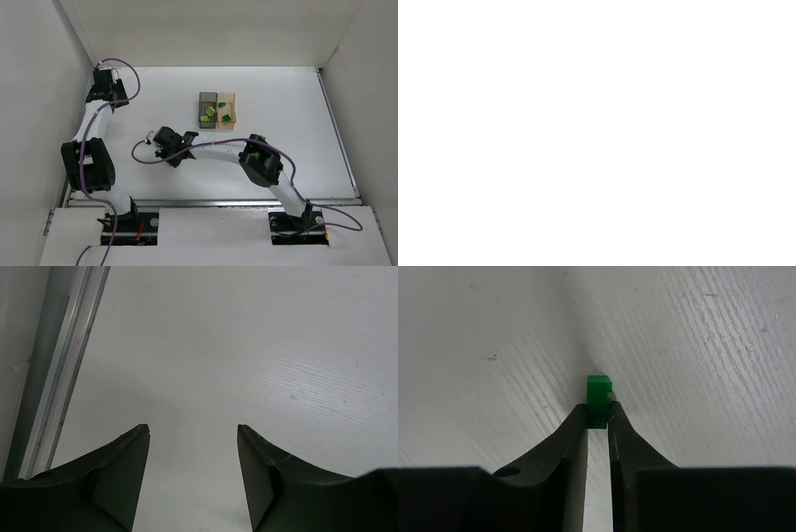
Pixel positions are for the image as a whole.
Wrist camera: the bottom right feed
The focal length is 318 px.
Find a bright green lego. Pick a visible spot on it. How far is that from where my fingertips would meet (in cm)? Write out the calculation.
Where the fingertips would meet: pixel (599, 409), depth ≈ 14.9 cm
Bright green lego: pixel (599, 393), depth ≈ 14.2 cm
Forward = object depth − fingertip depth = 14.2 − 14.9 = -0.7 cm
Right of the fingertips ≈ 0.0 cm
Down from the fingertips ≈ -0.8 cm
Straight-line distance = √(forward² + right² + down²) = √((-0.7)² + 0.0² + (-0.8)²) = 1.1 cm
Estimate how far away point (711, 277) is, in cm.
13.1
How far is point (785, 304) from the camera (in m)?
0.134
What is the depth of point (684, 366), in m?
0.144
